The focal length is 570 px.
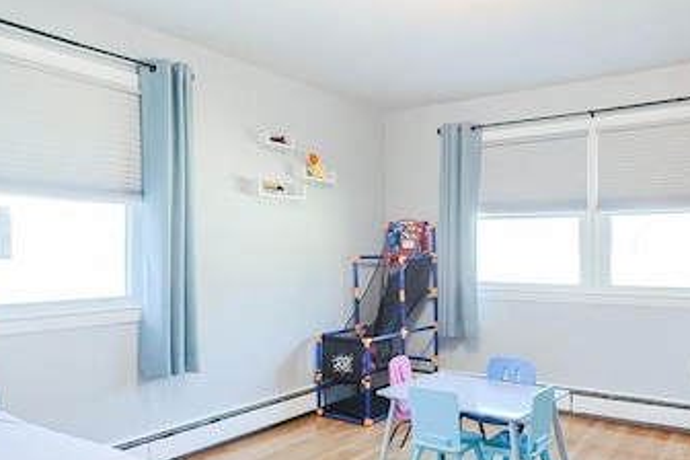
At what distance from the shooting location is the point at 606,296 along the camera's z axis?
389cm

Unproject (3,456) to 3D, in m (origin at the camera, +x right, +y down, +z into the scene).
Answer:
(-0.86, 0.58, 1.52)

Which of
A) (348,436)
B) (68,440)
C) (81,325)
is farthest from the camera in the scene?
(348,436)

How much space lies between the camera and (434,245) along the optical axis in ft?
15.5

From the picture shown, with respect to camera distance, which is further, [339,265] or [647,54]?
[339,265]

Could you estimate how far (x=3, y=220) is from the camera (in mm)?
2960

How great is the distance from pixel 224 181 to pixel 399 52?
139 centimetres

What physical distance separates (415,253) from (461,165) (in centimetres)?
80

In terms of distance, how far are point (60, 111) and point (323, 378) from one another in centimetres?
246

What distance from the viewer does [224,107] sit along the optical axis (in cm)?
385

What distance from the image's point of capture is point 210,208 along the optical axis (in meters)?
3.74

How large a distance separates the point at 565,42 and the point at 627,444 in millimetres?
2524

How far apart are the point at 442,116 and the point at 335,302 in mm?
1801

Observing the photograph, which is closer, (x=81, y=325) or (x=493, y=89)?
(x=81, y=325)

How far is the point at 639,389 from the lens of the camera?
3.73m

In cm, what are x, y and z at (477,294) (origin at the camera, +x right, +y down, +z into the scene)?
(109, 53, 448)

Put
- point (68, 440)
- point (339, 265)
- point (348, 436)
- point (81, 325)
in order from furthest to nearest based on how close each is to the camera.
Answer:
point (339, 265)
point (348, 436)
point (81, 325)
point (68, 440)

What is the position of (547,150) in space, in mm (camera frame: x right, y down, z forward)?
(1554, -594, 4227)

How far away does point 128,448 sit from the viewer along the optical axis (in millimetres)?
3200

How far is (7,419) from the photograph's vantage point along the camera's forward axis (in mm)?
1915

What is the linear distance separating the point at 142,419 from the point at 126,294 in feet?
2.35

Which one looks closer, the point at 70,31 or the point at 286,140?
the point at 70,31

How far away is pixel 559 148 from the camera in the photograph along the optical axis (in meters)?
4.16
